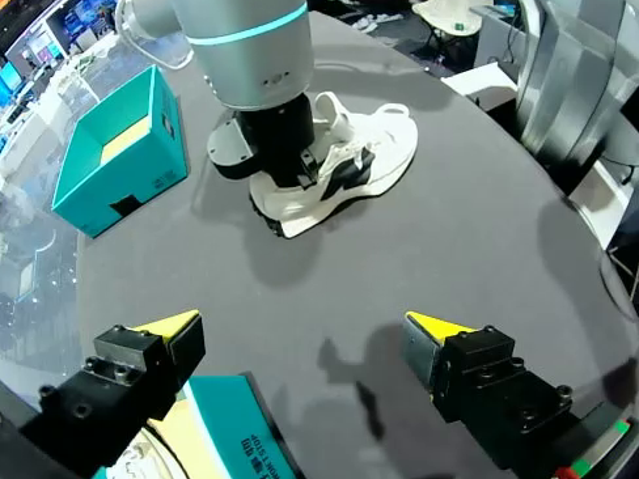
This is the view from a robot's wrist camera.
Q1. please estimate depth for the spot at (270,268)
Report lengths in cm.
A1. 40.2 cm

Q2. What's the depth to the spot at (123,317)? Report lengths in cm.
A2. 40.0 cm

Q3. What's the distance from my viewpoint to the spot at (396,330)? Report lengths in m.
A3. 0.338 m

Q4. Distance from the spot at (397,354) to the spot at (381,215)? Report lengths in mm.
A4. 203 mm

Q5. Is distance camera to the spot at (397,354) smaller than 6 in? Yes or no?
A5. no

